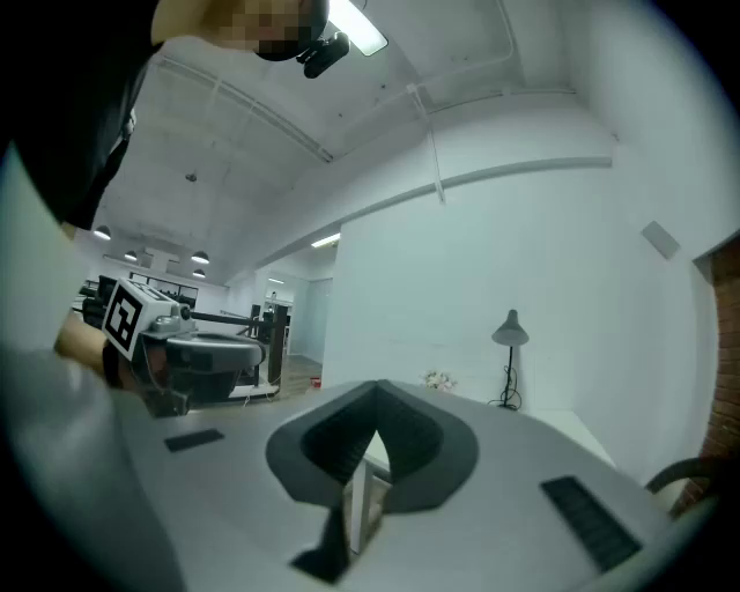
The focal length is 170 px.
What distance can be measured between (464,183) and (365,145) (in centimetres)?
154.4

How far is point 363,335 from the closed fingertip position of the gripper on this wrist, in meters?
1.191

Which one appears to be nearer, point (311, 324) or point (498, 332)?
point (498, 332)

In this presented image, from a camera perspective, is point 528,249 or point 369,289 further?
point 369,289

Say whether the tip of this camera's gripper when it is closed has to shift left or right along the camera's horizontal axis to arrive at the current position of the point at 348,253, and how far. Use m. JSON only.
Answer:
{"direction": "left", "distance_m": 0.248}

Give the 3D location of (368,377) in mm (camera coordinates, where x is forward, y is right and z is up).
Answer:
(1157, -57, -597)

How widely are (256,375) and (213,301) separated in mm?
5245

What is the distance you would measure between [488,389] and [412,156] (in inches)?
71.74

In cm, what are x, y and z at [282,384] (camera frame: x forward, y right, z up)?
(251.6, -156.3, -153.1)

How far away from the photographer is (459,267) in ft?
3.178

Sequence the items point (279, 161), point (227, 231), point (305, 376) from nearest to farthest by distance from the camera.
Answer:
point (279, 161) → point (305, 376) → point (227, 231)

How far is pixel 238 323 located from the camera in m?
1.944

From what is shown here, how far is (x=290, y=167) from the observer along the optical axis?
247.6 cm

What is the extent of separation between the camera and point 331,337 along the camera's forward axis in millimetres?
1467

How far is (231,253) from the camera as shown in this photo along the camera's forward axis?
183.48 inches

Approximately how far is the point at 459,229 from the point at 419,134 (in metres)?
1.200

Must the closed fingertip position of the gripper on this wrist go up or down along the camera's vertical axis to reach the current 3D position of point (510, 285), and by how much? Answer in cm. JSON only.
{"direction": "up", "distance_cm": 9.4}

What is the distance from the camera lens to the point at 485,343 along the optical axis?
80.1 centimetres

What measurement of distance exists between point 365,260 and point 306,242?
49.84 inches

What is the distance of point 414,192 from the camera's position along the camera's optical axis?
1.243 m

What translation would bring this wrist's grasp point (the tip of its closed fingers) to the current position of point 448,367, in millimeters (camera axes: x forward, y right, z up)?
(772, 400, -356)

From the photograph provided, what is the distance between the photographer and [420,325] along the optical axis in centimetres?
103.2

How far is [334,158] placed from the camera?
218.8 cm

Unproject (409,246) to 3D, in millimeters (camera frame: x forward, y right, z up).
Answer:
(1198, 236, 325)

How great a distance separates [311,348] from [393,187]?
4.343 meters

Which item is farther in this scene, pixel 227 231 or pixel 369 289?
pixel 227 231

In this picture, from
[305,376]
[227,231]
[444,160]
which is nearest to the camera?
[444,160]
